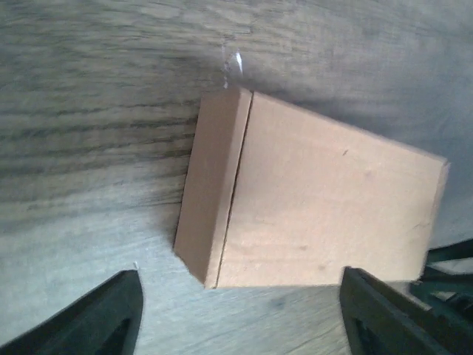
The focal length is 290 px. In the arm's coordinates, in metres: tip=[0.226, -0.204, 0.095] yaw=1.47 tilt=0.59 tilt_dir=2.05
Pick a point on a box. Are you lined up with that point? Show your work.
Box: at (298, 195)
Where the gripper would land: (168, 223)
Offset right in the image ≈ 0.051 m
Offset up in the image ≈ 0.021 m
Image right, in the arm's axes = (cos(yaw), sin(yaw)) = (cos(1.47), sin(1.47)) = (0.101, 0.995)
Image up, in the arm's axes = (-sin(yaw), cos(yaw)) = (-0.995, 0.101)
Move = offset right × image right + offset up × image up = 0.051 × (0.101, 0.995) + 0.021 × (-0.995, 0.101) = (-0.016, 0.053) m
Target = tip + move = (0.226, -0.204) + (-0.016, 0.053) = (0.210, -0.151) m
Distance to move = √((-0.016)² + 0.053²) = 0.055 m
Lined up (within 0.02 m)? 0.055 ≥ 0.02, so no
